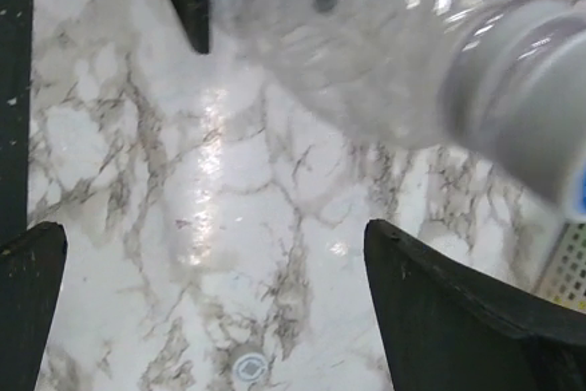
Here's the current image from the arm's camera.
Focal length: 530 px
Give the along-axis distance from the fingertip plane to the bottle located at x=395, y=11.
Approximately 0.9 centimetres
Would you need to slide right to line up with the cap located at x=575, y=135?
Yes
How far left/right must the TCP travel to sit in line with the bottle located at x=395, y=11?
Right by 3.8 centimetres
